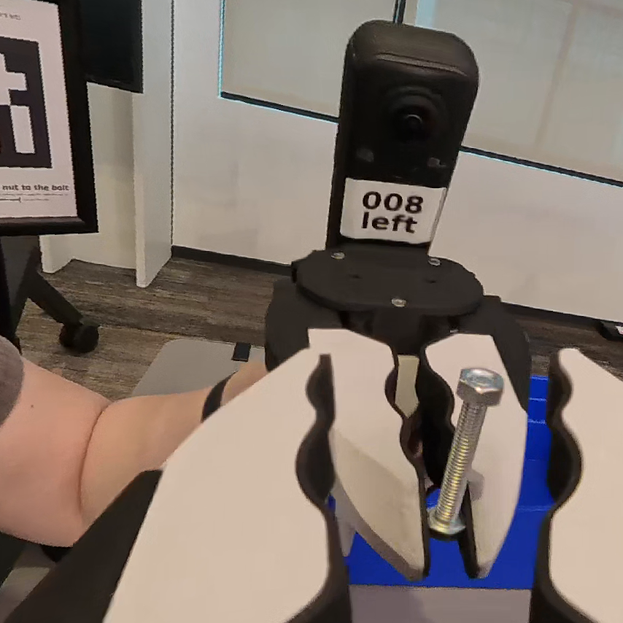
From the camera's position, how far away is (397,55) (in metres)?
0.20

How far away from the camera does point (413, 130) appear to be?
21.3 centimetres

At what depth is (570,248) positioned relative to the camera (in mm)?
2923

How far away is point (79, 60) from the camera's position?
0.89m

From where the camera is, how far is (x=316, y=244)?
10.044 ft

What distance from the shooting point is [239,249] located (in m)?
3.11

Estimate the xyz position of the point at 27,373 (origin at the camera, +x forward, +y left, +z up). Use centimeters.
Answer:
(42.0, 17.0, -4.4)

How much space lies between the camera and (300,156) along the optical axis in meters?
2.91

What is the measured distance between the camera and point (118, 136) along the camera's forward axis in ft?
8.94

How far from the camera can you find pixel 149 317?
8.225 feet
